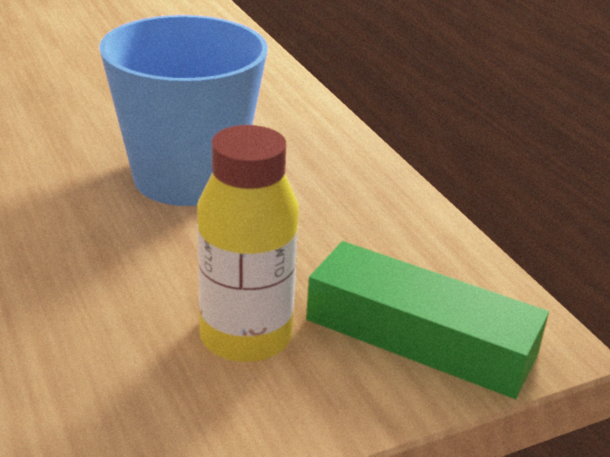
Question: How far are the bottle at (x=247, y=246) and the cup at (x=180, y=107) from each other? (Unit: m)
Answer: 0.12 m

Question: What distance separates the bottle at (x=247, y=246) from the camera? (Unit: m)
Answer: 0.37 m

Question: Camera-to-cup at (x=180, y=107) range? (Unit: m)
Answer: 0.46 m

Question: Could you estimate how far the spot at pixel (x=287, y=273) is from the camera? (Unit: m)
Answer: 0.39 m

